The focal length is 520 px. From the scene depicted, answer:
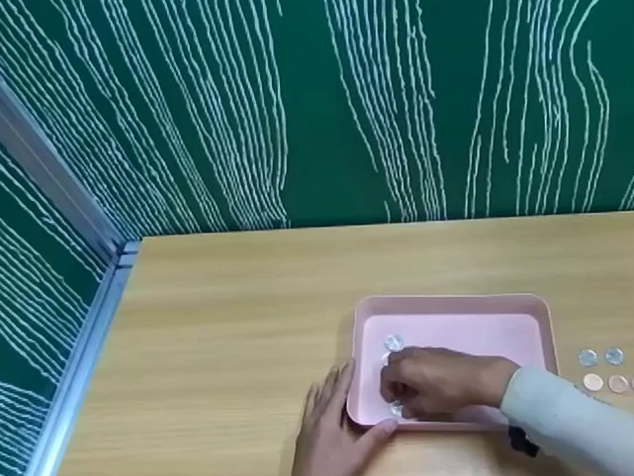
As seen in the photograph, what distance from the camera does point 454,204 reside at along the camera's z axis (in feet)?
2.772

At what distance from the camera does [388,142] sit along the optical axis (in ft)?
2.454

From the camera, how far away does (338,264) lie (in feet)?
2.749

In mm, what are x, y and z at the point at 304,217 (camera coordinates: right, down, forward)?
(-20, -36, 904)

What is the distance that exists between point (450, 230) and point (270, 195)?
301 mm

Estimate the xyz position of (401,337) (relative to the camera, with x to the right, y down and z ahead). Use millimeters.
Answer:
(120, 141, 728)

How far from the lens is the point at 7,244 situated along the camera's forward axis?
2.567 feet

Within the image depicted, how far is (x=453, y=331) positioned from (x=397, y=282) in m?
0.117

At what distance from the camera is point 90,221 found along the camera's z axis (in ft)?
3.042

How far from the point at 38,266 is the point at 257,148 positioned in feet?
1.193

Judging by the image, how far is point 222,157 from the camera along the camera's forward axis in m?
0.806

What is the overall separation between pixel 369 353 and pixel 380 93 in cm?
35.5

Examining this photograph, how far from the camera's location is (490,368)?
21.85 inches

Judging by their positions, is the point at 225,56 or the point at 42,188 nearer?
the point at 225,56

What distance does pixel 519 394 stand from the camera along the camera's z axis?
1.683 ft

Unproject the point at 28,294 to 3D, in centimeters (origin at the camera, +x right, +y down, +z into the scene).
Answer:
(-40.4, 8.0, 80.9)

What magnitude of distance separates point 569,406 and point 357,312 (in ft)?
1.107

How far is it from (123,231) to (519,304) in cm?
67.8

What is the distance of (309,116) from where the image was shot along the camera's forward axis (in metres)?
0.726
